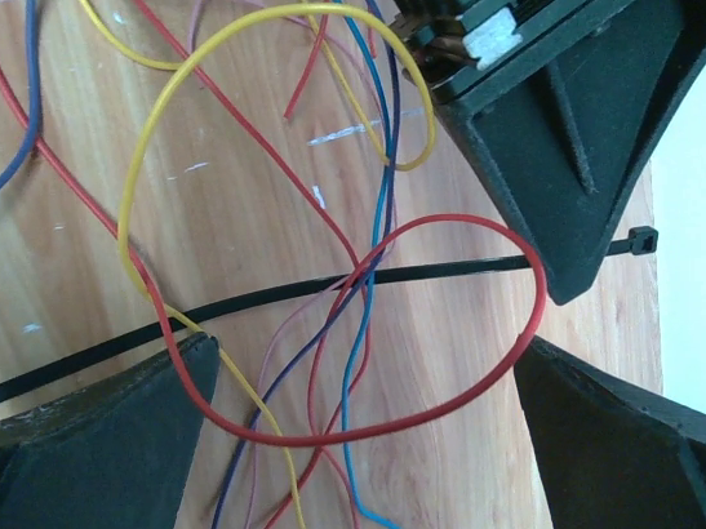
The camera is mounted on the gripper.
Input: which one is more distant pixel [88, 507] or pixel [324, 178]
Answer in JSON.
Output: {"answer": "pixel [324, 178]"}
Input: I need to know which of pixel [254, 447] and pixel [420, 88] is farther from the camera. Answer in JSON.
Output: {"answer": "pixel [254, 447]"}
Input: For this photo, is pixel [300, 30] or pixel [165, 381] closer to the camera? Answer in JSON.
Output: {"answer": "pixel [165, 381]"}
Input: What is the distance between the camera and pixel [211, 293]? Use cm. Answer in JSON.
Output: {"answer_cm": 15.7}
